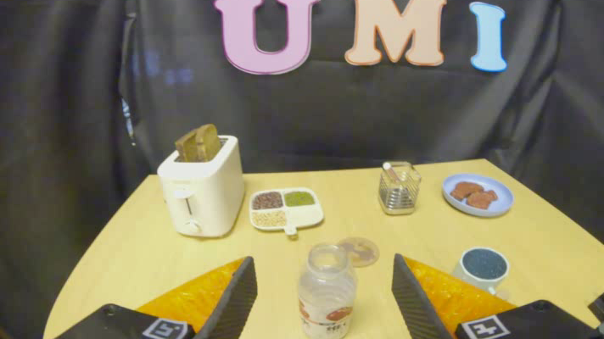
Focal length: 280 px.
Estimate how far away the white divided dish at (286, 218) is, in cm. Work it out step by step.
Real size ≈ 15.4 cm
Edge pixels: (249, 213), (322, 210)
Apparent size = √((322 − 249)² + (213 − 210)²) = 73 px
Depth = focal length × real size / apparent size = 280 × 15.4 / 73 = 59.1 cm
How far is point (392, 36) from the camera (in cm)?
77.6
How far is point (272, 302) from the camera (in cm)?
34.8
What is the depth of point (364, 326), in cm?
31.0
